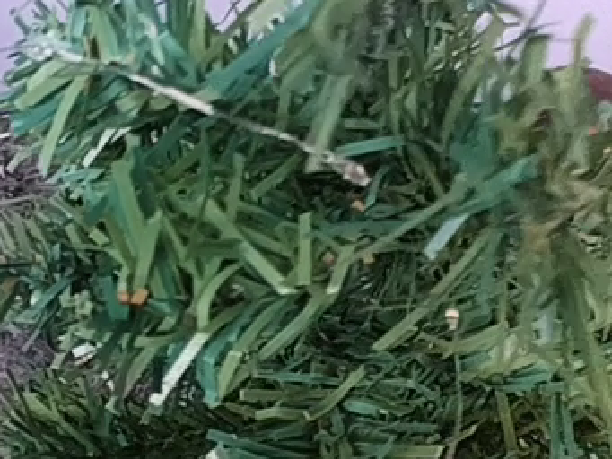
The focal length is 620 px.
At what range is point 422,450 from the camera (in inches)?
3.90

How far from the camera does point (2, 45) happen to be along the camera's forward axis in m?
0.723

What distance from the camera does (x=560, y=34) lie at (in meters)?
0.621

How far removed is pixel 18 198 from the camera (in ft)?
2.077
